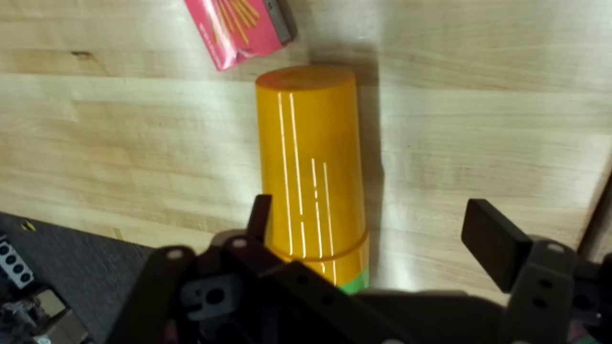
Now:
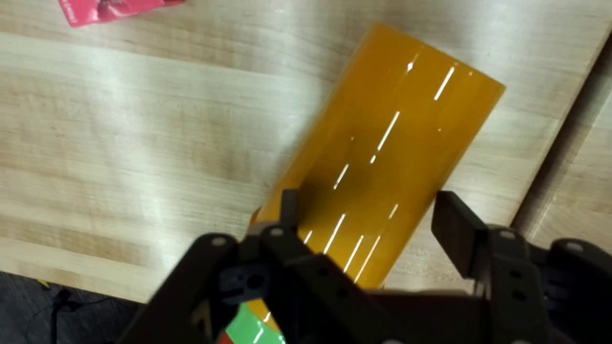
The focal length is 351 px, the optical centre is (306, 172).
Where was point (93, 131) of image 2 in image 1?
[230, 142]
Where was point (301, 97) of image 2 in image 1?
[389, 100]
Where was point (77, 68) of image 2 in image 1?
[218, 97]
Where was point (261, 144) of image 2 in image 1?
hidden
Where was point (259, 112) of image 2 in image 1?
hidden
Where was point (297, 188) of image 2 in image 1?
moved
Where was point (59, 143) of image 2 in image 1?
[206, 153]
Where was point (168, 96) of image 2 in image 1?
hidden
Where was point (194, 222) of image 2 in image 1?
hidden
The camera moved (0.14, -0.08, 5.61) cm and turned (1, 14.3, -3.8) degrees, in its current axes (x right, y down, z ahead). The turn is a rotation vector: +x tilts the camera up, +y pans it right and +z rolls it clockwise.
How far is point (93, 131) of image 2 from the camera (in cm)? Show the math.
Match in image 1: (230, 142)
Lens distortion: small
With the camera's turn undone = (230, 142) rotated by (-1, -14.3, 3.8) degrees = (133, 137)
Shift in x = 133 - 93 = 40 px
Pixels from centre = 133 - 306 = -173 px
Depth = (focal length * move right - pixels from centre * move ahead) / shift = (351 * 0.14 - (-173) * 5.61) / 40 = (49.14 - (-970.53)) / 40 = 1019.67 / 40 = 25.5 cm
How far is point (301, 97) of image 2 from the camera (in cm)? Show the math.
Match in image 1: (389, 100)
Lens distortion: small
With the camera's turn undone = (389, 100) rotated by (-1, -14.3, 3.8) degrees = (304, 111)
Shift in y = 111 - 97 = 14 px
Pixels from centre = 111 - 172 = -61 px
Depth = (focal length * move down - pixels from centre * move ahead) / shift = (351 * (-0.08) - (-61) * 5.61) / 14 = (-28.08 - (-342.21)) / 14 = 314.13 / 14 = 22.4 cm
